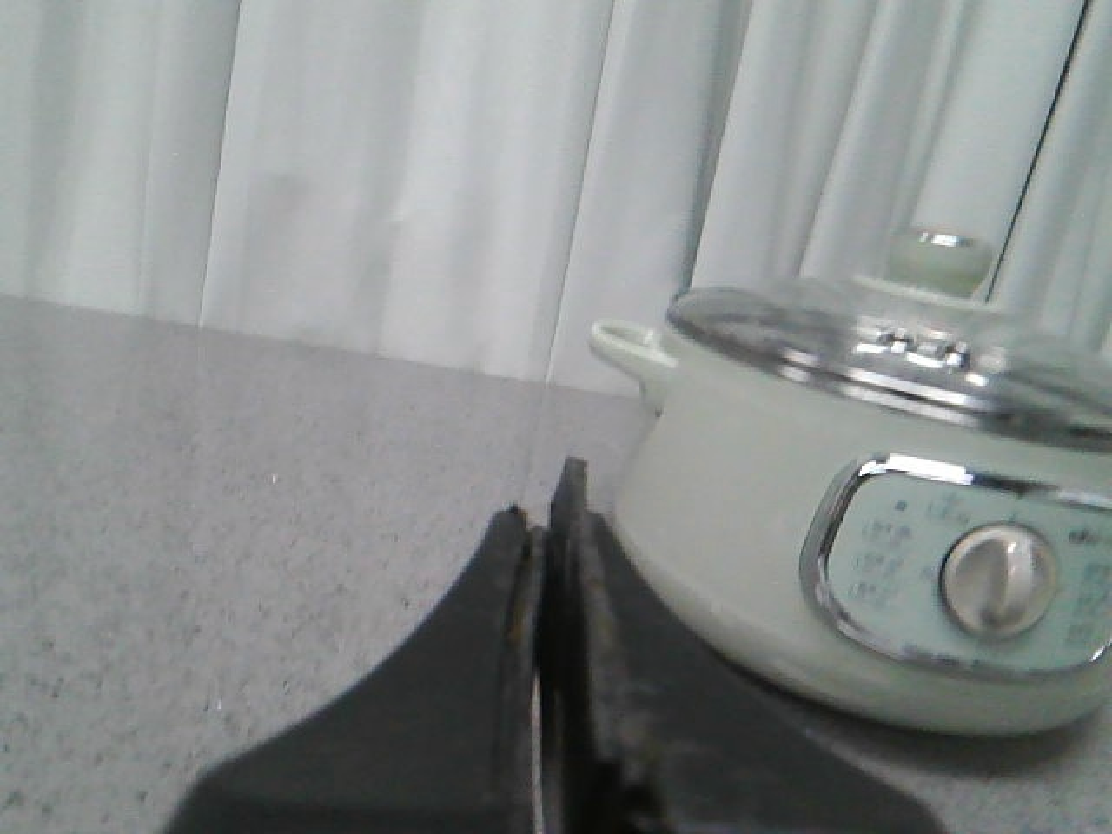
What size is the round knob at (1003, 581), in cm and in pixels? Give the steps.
Actual size ≈ 4.0 cm
Opposite edges: (942, 581), (1055, 581)
Size in the image = 1055 − 942 = 113 px
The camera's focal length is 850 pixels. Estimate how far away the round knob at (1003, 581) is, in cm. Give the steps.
Distance = focal length × actual size / size in the image = 850 × 4.0 / 113 = 30.1 cm
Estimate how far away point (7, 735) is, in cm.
26.0
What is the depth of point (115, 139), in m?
0.717
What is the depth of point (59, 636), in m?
0.311
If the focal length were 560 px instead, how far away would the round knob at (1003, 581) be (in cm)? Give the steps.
Distance = focal length × actual size / size in the image = 560 × 4.0 / 113 = 19.8 cm
